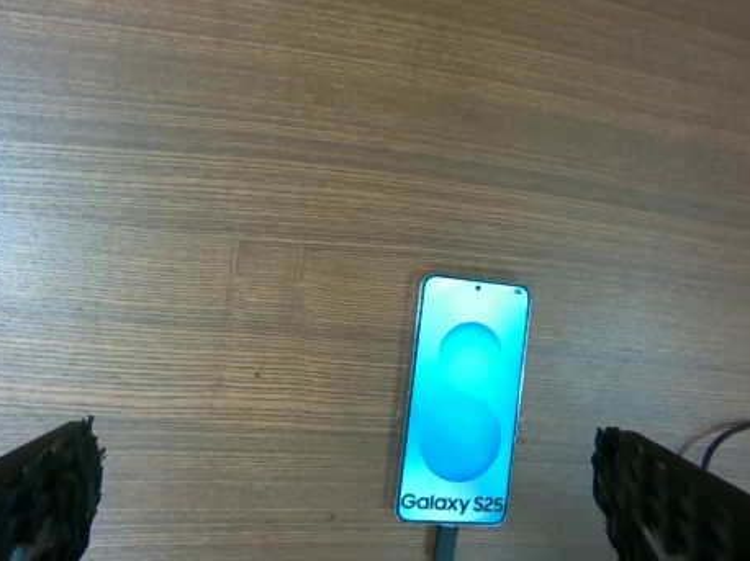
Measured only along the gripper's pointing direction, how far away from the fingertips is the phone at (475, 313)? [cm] 20.2 centimetres.
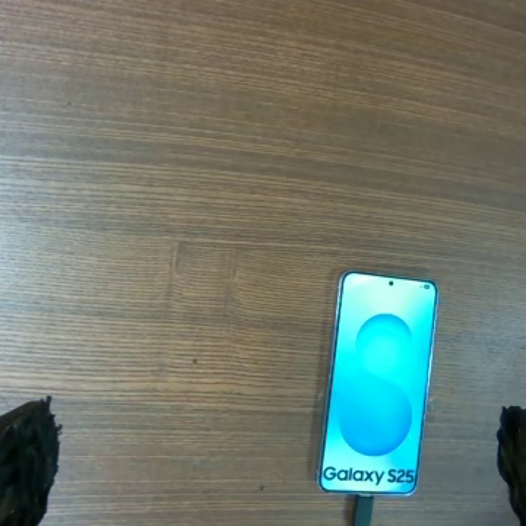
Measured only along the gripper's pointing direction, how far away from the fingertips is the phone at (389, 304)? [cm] 20.3 centimetres.
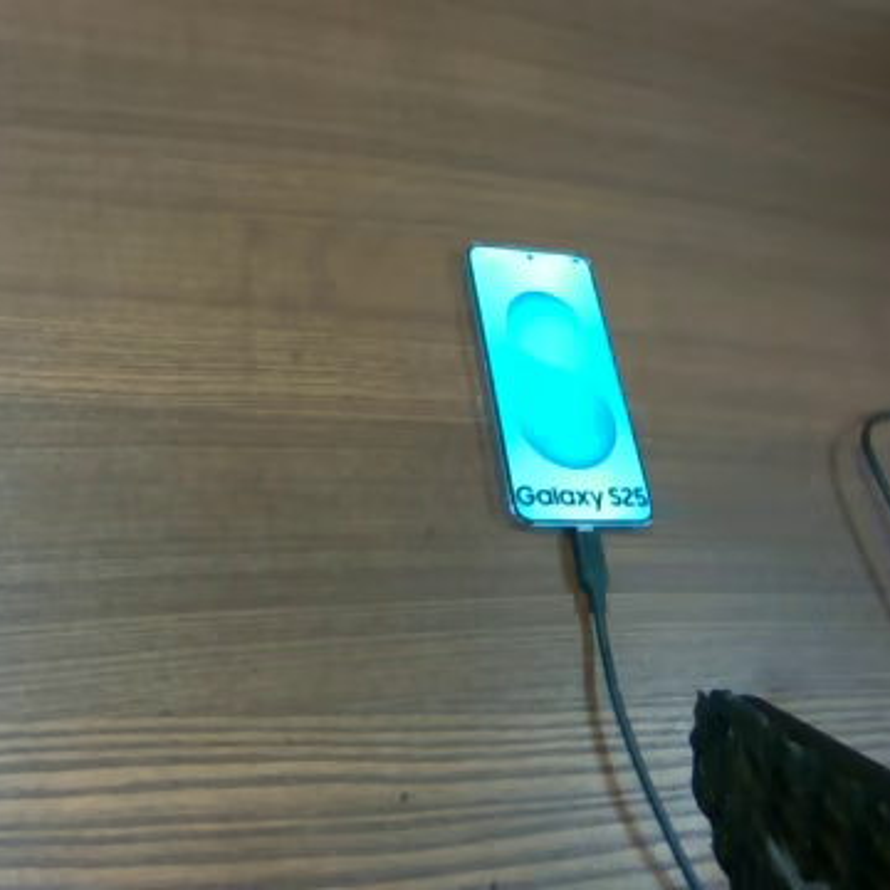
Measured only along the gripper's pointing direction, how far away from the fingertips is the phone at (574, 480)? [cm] 23.8 centimetres.
